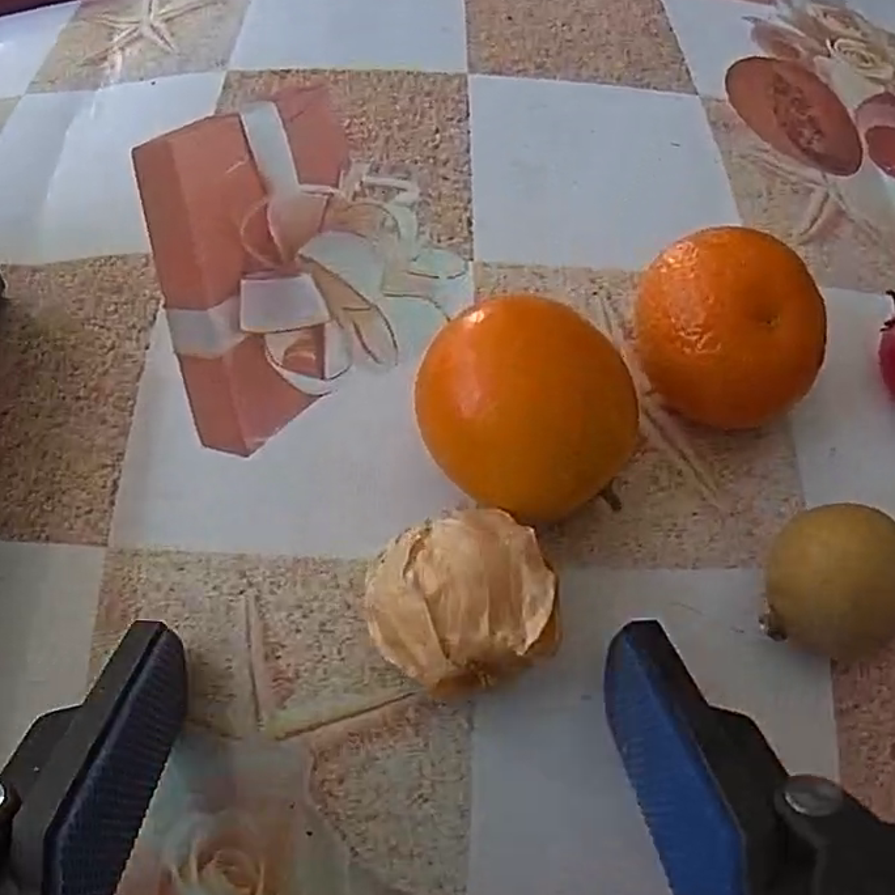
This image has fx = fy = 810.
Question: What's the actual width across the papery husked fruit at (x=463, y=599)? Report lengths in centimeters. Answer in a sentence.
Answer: The real width of the papery husked fruit at (x=463, y=599) is roughly 2.7 centimeters.

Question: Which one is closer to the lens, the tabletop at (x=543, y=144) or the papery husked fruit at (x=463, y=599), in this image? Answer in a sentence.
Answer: Looking at the tabletop at (x=543, y=144) and the papery husked fruit at (x=463, y=599), the camera sits closer to the papery husked fruit.

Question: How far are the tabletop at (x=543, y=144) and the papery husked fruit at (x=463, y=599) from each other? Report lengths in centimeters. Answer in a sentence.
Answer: The direct distance between the tabletop at (x=543, y=144) and the papery husked fruit at (x=463, y=599) works out to 12.1 centimeters.

